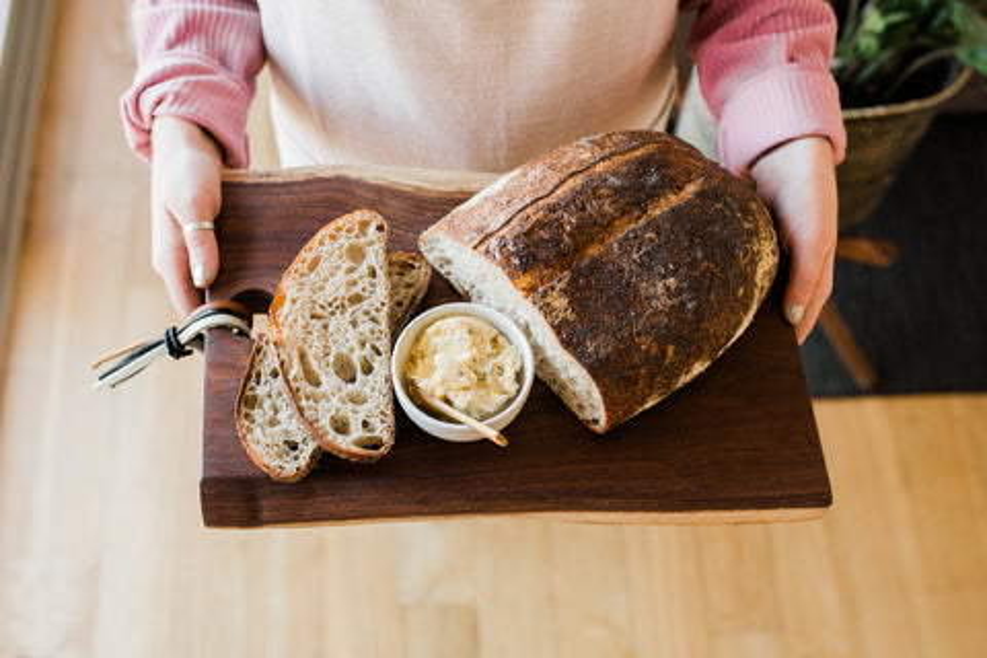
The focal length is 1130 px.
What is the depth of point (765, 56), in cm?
72.0
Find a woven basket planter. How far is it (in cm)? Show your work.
Location: (883, 149)
Edges: (839, 227), (965, 68)
Span in pixels = sqrt((965 - 839)^2 + (227 - 68)^2) = 203 px
True span ≈ 17.3 cm
Depth = focal length * true span / span in pixels = 1130 * 17.3 / 203 = 96.3 cm
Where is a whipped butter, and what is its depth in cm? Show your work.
Location: (465, 367)
Edges: (414, 346), (519, 387)
Span in pixels = sqrt((519 - 414)^2 + (387 - 346)^2) = 113 px
True span ≈ 6.3 cm
Depth = focal length * true span / span in pixels = 1130 * 6.3 / 113 = 63.0 cm
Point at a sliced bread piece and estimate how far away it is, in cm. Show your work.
Location: (340, 338)
Edges: (336, 221), (344, 457)
Span in pixels = sqrt((344 - 336)^2 + (457 - 221)^2) = 236 px
True span ≈ 13.9 cm
Depth = focal length * true span / span in pixels = 1130 * 13.9 / 236 = 66.6 cm
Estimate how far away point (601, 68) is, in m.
0.710
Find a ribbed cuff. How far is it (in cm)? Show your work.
Location: (192, 105)
Edges: (126, 95), (245, 116)
Span in pixels = sqrt((245 - 126)^2 + (116 - 95)^2) = 121 px
True span ≈ 7.6 cm
Depth = focal length * true span / span in pixels = 1130 * 7.6 / 121 = 71.0 cm
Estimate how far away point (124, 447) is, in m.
1.102
